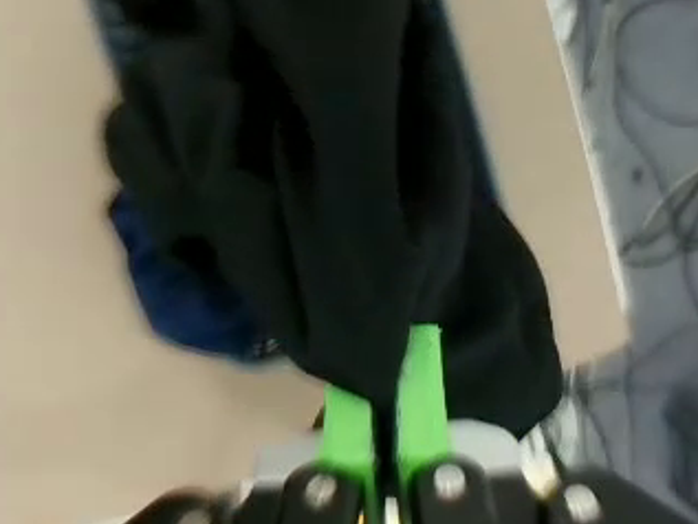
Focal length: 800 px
- What is the depth value of the spot at (692, 238) (m)?
- 1.66 meters
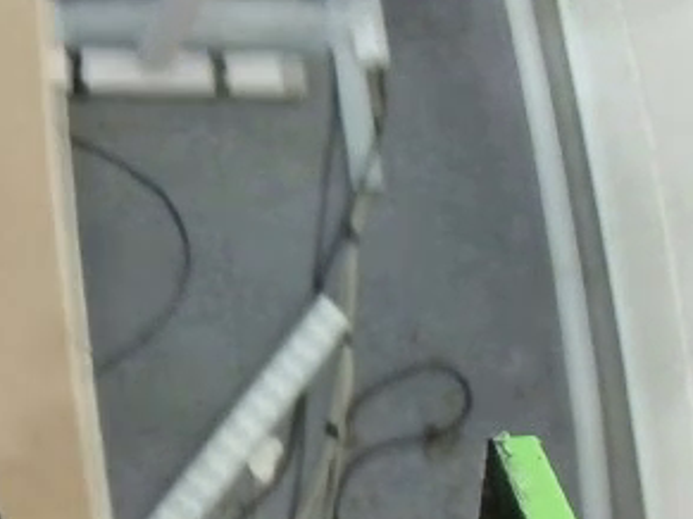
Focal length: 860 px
- What is the depth value of the spot at (527, 344) (m)?
- 1.46 meters
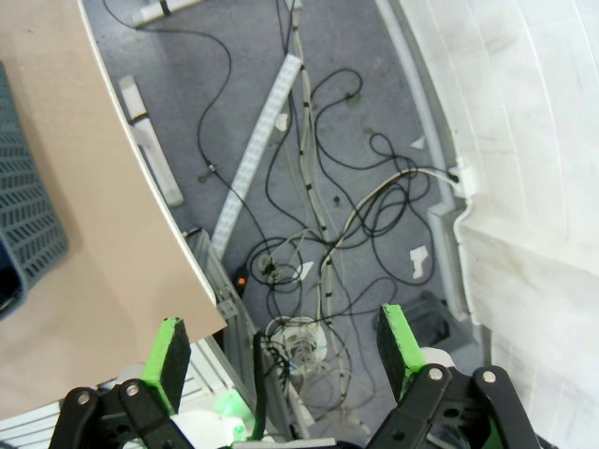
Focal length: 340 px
- What is the depth value of the spot at (192, 192) (m)?
- 1.20 meters
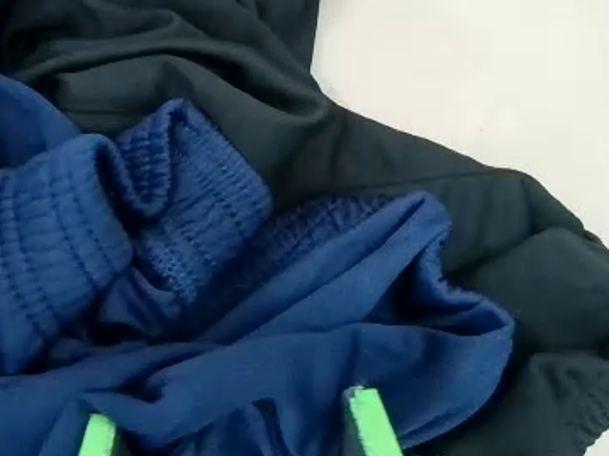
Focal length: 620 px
- What is the depth value of the spot at (380, 131) (m)?
- 0.21 meters
